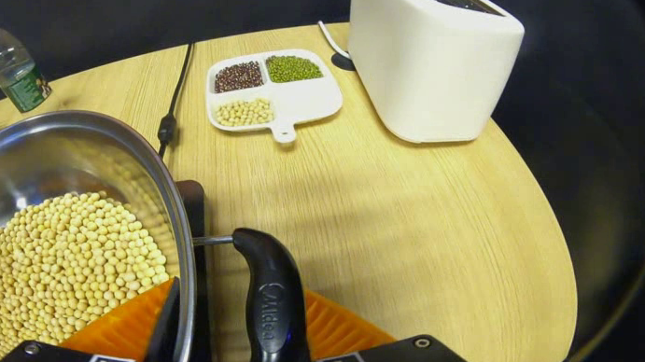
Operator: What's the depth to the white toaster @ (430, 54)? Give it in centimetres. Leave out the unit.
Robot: 22.0
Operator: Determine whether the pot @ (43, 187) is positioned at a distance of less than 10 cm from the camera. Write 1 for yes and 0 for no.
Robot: 0
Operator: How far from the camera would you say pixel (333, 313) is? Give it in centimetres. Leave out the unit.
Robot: 10.9
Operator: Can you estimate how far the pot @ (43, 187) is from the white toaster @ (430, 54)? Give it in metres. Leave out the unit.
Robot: 0.330
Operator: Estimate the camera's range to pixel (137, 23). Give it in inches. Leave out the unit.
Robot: 16.7
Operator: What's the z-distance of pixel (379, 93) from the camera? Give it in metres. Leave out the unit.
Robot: 0.302
